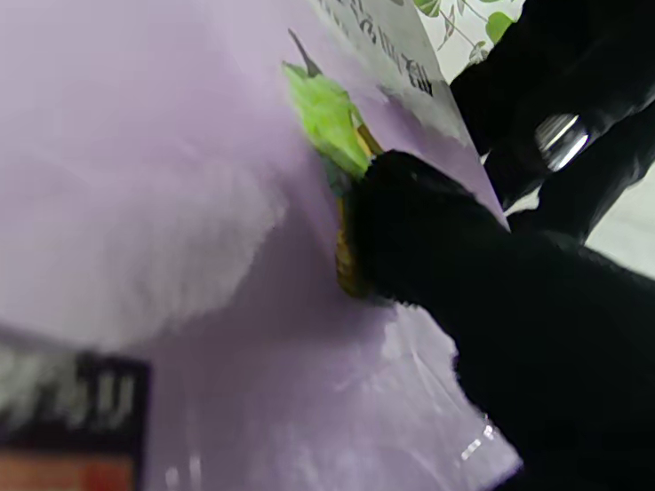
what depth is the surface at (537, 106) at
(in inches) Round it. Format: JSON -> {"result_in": 6}
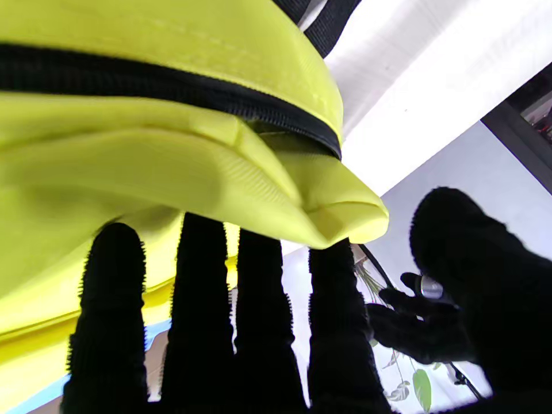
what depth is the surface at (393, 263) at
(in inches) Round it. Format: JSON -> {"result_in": 41}
